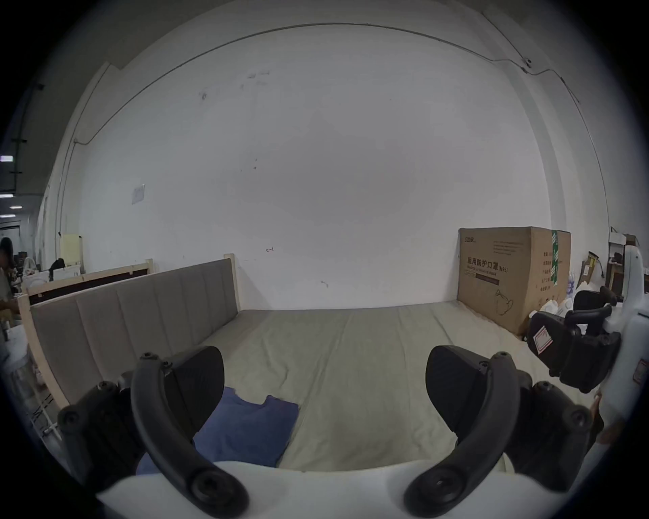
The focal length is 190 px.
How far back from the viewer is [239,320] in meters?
1.02

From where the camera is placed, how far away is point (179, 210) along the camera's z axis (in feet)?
3.87

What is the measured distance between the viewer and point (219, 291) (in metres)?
0.97

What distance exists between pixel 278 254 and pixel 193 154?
3.559ft

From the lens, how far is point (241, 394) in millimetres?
444

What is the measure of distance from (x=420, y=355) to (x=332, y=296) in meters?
0.67

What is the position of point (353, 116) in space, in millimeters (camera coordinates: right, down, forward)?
(189, -966, 1043)

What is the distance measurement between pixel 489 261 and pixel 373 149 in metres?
0.97

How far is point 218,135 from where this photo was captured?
3.618 ft

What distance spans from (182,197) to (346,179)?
48.63 inches

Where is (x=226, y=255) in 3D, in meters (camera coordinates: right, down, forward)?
(-0.647, -0.032, 1.163)

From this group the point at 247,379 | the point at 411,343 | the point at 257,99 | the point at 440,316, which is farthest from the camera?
the point at 257,99

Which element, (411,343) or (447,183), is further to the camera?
(447,183)

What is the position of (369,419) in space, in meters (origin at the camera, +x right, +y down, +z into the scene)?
(0.110, 0.392, 0.360)

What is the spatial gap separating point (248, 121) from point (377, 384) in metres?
1.66

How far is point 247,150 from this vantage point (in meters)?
1.11

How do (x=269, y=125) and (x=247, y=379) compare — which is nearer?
(x=247, y=379)

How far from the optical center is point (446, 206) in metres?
1.07

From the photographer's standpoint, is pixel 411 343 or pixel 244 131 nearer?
pixel 411 343

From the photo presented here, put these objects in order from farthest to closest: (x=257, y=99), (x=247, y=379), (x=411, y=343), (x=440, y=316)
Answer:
1. (x=257, y=99)
2. (x=440, y=316)
3. (x=411, y=343)
4. (x=247, y=379)

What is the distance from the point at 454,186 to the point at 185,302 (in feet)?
5.45

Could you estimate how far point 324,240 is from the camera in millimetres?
1149

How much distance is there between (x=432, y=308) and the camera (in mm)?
1043
